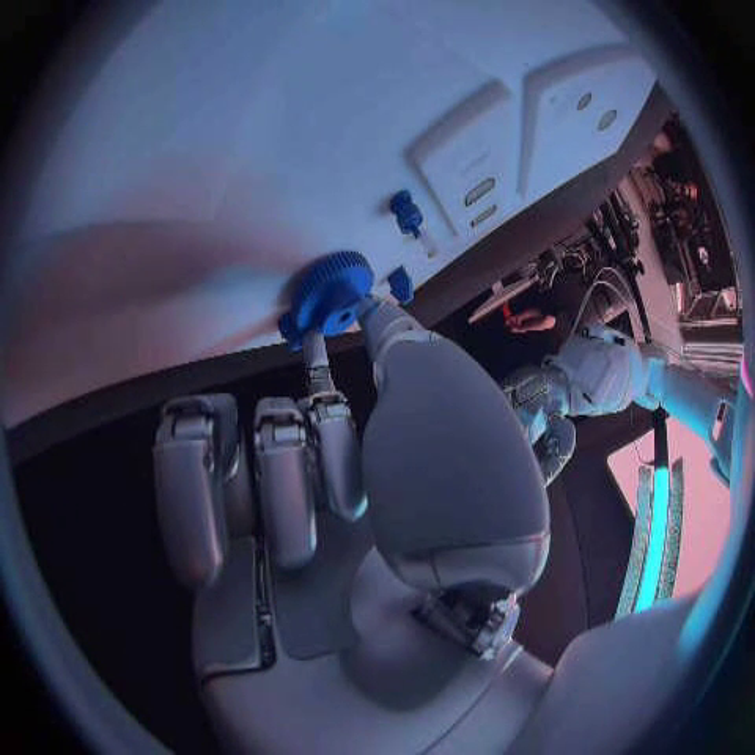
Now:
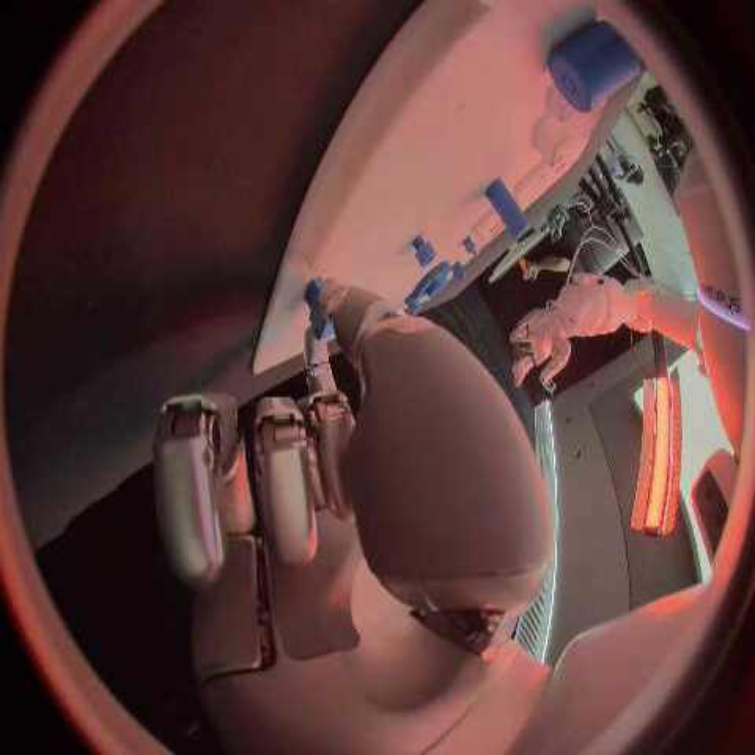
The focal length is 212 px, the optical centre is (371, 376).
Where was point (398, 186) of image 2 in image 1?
out of view
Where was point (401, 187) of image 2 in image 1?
out of view
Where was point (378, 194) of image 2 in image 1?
out of view
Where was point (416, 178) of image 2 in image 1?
out of view
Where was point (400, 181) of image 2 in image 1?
out of view
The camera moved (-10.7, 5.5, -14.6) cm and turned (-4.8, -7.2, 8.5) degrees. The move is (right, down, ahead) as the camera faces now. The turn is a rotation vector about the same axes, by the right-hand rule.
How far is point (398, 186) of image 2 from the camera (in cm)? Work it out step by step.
Same point in image 1: out of view, so can't triangulate
Depth: about 7.6 cm
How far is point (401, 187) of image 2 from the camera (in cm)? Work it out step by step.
Same point in image 1: out of view, so can't triangulate
Depth: about 7.8 cm
